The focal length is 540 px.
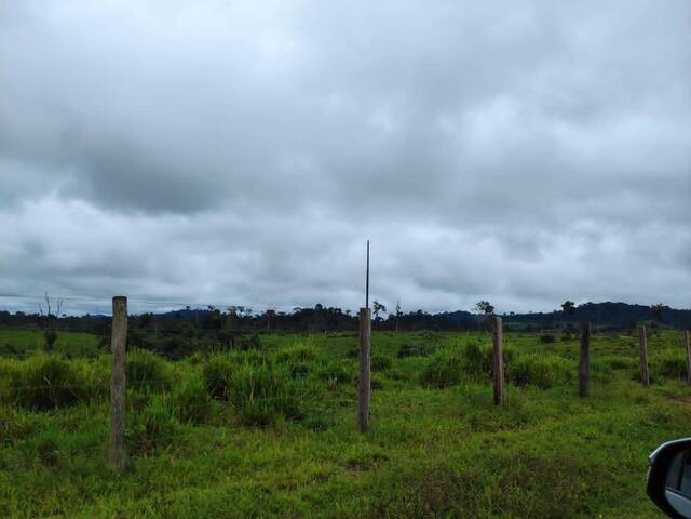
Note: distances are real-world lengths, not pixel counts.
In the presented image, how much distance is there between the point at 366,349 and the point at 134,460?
378 cm

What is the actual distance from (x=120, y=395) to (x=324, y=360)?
24.9ft

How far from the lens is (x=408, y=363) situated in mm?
17203

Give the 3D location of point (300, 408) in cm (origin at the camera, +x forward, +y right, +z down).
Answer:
(947, -78, 258)

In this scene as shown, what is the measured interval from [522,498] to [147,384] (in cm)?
664

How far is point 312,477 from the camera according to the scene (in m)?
6.47

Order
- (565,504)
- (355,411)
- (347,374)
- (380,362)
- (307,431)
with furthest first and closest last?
(380,362)
(347,374)
(355,411)
(307,431)
(565,504)

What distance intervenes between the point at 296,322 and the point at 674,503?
12.9 m

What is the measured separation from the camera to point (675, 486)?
213 centimetres

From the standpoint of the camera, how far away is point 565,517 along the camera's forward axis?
5434 millimetres

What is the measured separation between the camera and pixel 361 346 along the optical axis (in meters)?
8.94

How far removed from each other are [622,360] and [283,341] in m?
15.3

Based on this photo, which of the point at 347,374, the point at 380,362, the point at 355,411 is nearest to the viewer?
the point at 355,411

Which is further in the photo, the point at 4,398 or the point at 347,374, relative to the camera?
the point at 347,374

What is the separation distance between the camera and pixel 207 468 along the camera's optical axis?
21.7 feet

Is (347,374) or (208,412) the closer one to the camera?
(208,412)

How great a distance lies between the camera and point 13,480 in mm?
5891

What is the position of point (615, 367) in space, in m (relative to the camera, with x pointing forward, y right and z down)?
(21.55, 10.69, 4.25)

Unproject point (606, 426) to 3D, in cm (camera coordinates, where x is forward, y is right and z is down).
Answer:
(962, 461, 295)

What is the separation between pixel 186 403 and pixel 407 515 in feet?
15.4

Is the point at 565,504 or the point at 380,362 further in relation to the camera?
the point at 380,362

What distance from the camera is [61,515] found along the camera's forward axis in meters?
5.22

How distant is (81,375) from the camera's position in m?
9.27
